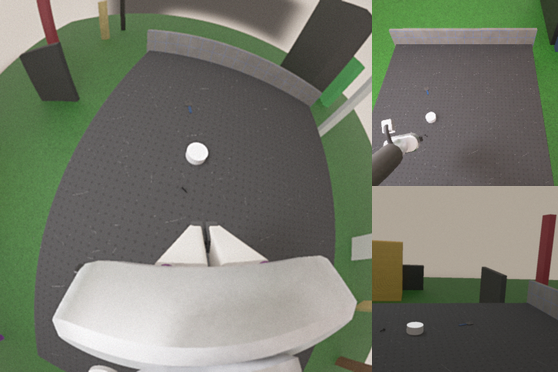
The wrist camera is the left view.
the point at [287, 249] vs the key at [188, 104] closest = the point at [287, 249]
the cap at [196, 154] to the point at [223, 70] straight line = 465mm
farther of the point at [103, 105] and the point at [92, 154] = the point at [103, 105]
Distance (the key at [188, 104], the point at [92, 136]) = 279mm
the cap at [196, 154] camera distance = 360mm
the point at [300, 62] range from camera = 1063mm
